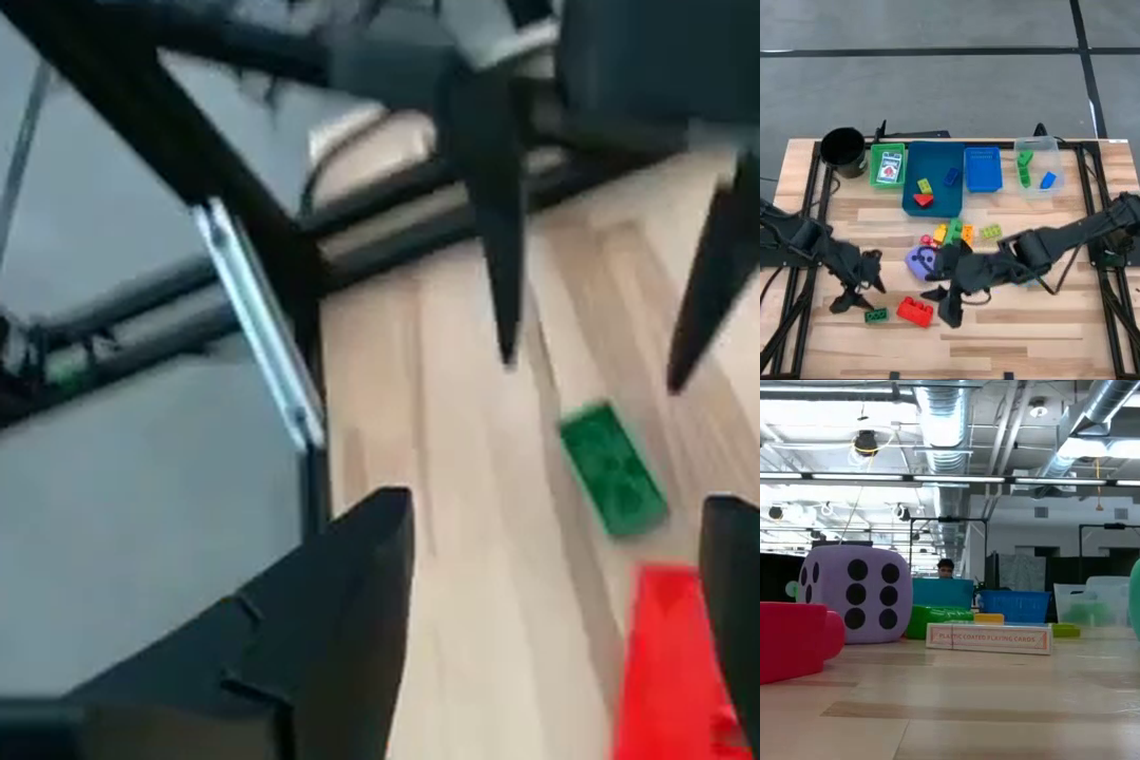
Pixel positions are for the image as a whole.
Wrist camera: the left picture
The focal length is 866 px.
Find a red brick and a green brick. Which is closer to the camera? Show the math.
Red brick: at (689, 689), depth ≈ 34.0 cm
Green brick: at (612, 469), depth ≈ 41.5 cm
Compare the depths: 34.0 < 41.5
Closer to the camera: red brick
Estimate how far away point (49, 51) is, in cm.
40.7
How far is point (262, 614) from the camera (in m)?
0.07
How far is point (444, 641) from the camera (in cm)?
42.3
